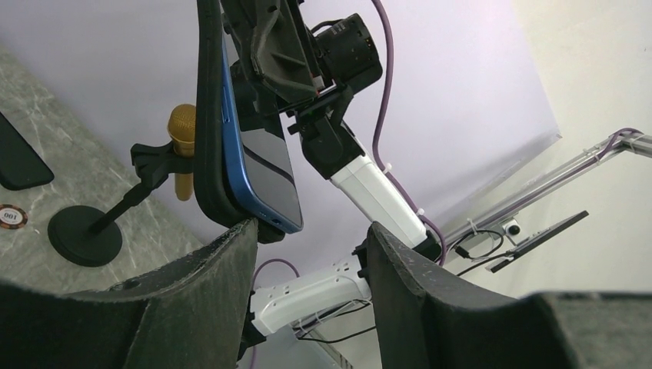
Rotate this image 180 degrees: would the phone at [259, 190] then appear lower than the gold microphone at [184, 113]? No.
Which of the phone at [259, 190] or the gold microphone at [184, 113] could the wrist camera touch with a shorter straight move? The phone.
